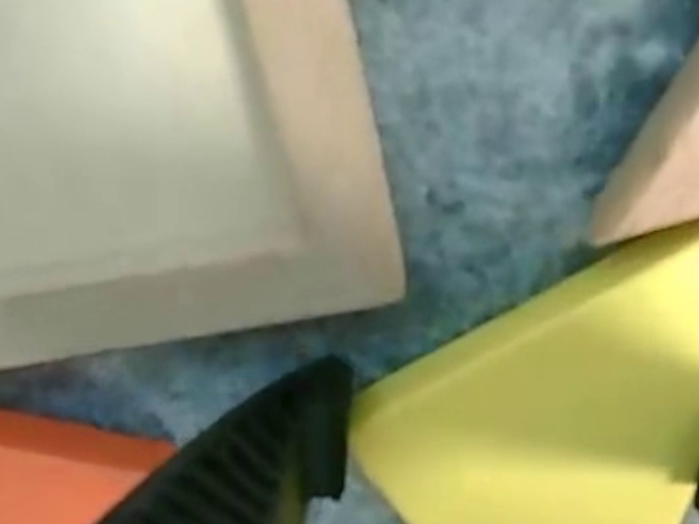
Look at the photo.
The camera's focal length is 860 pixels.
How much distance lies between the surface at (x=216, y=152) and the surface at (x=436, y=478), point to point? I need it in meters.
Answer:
0.052 m
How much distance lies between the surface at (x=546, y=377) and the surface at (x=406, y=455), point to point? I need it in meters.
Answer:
0.021 m
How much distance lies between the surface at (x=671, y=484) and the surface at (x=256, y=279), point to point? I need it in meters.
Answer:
0.061 m
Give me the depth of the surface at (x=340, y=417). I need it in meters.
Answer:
0.111 m
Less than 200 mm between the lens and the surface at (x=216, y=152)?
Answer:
yes
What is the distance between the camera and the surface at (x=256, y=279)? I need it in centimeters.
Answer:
10.5 cm
